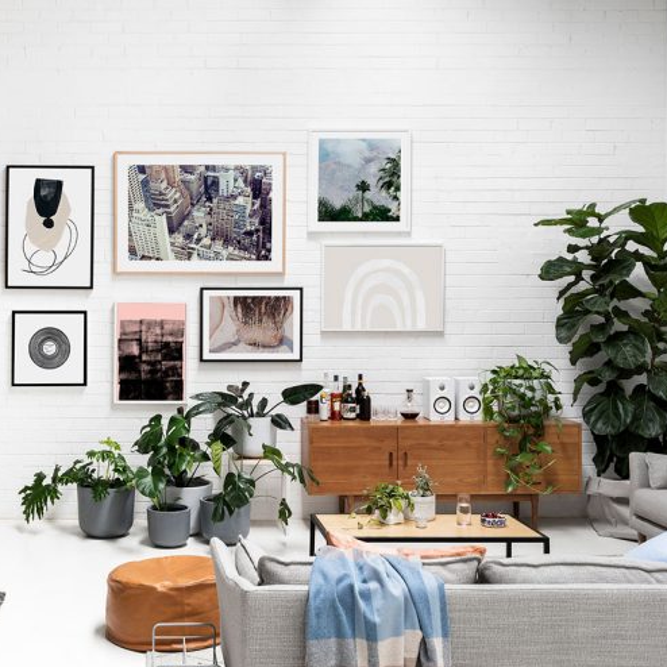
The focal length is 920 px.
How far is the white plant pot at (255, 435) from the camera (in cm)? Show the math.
Edges: (233, 434), (277, 434)
Actual span: about 31.3 cm
Apparent span = 277 - 233 = 44 px
Depth = focal length * actual span / apparent span = 920 * 31.3 / 44 = 654.5 cm
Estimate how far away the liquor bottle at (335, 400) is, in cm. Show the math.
Edges: (337, 374), (334, 420)
Actual span: about 34.2 cm
Apparent span = sqrt((337 - 334)^2 + (420 - 374)^2) = 46 px
Depth = focal length * actual span / apparent span = 920 * 34.2 / 46 = 684.0 cm
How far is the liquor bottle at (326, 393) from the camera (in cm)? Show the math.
Edges: (326, 372), (324, 420)
Actual span: about 35.4 cm
Apparent span = sqrt((326 - 324)^2 + (420 - 372)^2) = 48 px
Depth = focal length * actual span / apparent span = 920 * 35.4 / 48 = 678.5 cm
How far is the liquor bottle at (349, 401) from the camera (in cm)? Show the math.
Edges: (346, 377), (344, 420)
Actual span: about 31.2 cm
Apparent span = sqrt((346 - 344)^2 + (420 - 377)^2) = 43 px
Depth = focal length * actual span / apparent span = 920 * 31.2 / 43 = 667.5 cm
